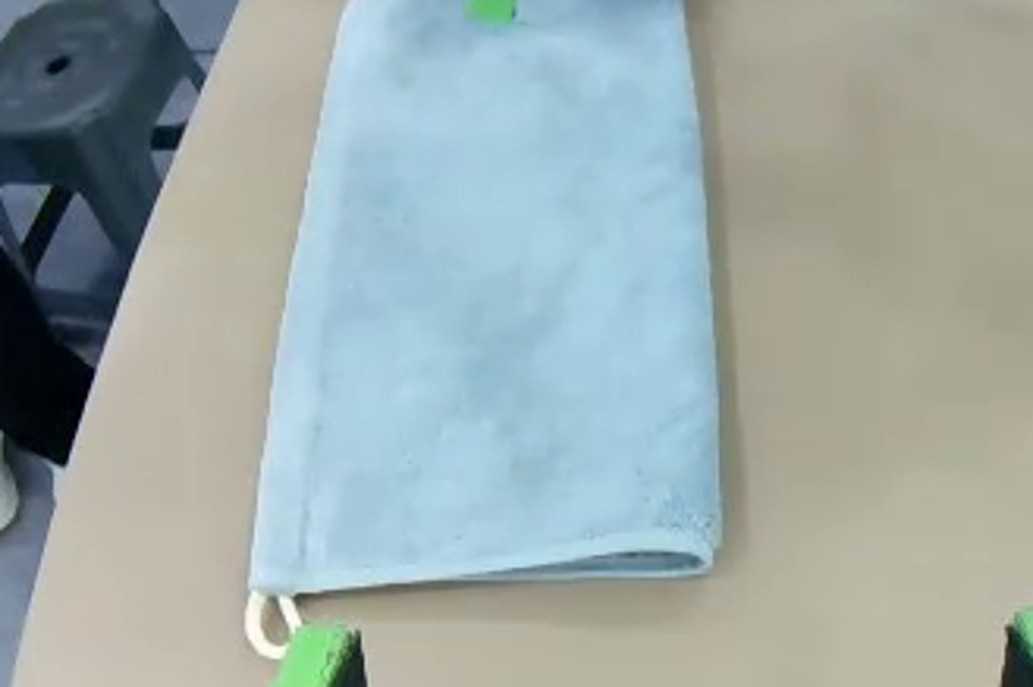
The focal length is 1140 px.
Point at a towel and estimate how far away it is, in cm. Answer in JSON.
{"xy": [494, 359], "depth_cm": 44.5}
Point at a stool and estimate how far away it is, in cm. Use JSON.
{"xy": [64, 108], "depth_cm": 123.1}
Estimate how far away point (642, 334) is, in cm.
45.1
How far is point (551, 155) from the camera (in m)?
0.510
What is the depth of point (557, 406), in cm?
43.2
